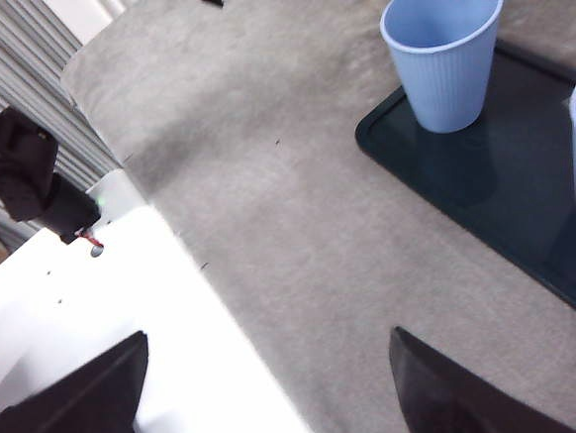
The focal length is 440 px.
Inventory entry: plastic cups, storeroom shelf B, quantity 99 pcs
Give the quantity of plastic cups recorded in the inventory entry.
99 pcs

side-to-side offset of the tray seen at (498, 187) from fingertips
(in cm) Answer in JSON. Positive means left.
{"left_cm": -18.3}

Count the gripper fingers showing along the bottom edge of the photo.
Two gripper fingers.

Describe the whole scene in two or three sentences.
A light blue ribbed cup stands on a dark tray, which rests on a greyish-brown surface. To the left are a bright white surface, a black device and some ridged grey material. Two dark gripper fingers reach in from the bottom edge.

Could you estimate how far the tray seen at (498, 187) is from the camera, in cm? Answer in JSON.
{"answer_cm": 35.7}

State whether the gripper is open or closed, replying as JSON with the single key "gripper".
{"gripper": "open"}

